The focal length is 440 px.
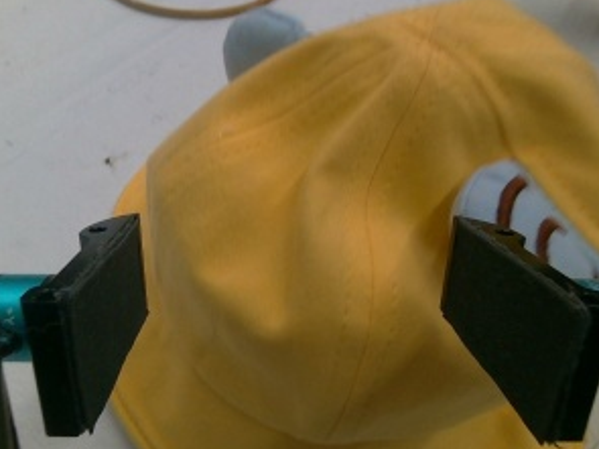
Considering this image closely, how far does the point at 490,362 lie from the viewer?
8.7 centimetres

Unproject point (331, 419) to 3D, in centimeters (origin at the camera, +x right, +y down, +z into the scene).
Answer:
(0.9, 5.5, 12.6)

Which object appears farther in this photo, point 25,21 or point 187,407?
point 25,21

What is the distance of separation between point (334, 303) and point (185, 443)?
9.1cm

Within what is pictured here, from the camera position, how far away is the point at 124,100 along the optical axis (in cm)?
25.4

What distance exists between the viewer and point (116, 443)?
15.7 centimetres

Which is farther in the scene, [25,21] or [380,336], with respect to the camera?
[25,21]

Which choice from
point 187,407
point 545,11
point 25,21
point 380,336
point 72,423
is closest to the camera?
point 72,423

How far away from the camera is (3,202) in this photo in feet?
0.670

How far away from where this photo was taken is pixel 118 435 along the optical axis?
0.520 feet

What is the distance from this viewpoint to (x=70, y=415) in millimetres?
67

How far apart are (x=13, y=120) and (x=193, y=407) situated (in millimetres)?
191

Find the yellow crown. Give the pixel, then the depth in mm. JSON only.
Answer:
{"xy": [350, 244], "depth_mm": 114}

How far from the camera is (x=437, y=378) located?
4.16 inches

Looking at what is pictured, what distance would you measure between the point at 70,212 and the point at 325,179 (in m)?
0.155

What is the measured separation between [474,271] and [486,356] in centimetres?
1.6

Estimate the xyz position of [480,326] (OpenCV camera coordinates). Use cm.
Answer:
(3.5, 2.0, 9.0)

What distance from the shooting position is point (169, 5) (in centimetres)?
31.3
